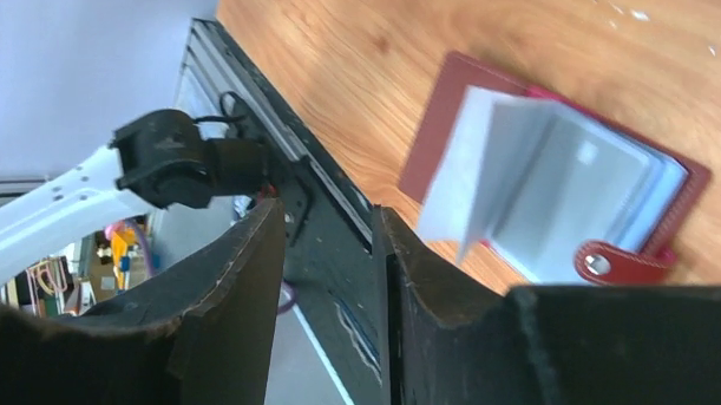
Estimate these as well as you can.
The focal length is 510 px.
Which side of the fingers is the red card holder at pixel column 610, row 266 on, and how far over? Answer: Right 127 mm
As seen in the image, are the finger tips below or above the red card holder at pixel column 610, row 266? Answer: Above
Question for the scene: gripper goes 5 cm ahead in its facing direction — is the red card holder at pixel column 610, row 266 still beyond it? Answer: No
